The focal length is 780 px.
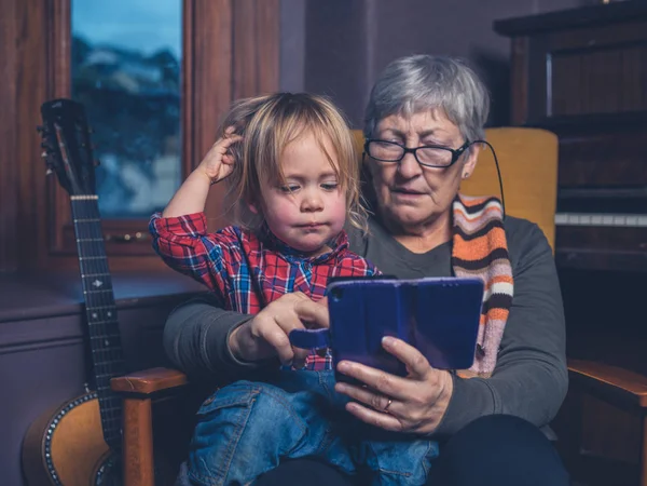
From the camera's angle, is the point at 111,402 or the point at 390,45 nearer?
the point at 111,402

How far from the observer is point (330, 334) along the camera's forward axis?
41.9 inches

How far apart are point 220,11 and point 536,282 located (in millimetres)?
1350

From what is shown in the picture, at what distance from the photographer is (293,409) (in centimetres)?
121

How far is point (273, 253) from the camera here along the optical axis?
54.0 inches

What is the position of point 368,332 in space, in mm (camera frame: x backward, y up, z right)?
(-1071, -122, 61)

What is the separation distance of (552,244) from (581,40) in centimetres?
58

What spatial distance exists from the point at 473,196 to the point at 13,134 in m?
1.44

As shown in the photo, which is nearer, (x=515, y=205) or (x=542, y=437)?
(x=542, y=437)

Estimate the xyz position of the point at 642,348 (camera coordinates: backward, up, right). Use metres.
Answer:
(-2.35, -0.32, 0.95)

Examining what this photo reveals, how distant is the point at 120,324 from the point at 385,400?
993 millimetres

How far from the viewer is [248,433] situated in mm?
1166

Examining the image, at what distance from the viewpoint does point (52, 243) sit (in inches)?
97.3

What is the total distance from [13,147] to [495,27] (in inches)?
58.4

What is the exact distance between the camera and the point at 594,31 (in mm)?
2047

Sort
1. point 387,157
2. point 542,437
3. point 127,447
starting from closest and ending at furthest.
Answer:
point 542,437 → point 127,447 → point 387,157

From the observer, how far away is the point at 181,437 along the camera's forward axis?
1.69m

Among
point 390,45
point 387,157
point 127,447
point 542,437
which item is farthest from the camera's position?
point 390,45

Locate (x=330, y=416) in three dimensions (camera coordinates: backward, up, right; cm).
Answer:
(-124, -27, 1)

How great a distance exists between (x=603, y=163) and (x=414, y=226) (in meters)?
0.66

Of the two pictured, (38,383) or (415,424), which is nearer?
(415,424)

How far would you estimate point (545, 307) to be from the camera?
151 cm

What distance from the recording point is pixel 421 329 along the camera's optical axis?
1.07m
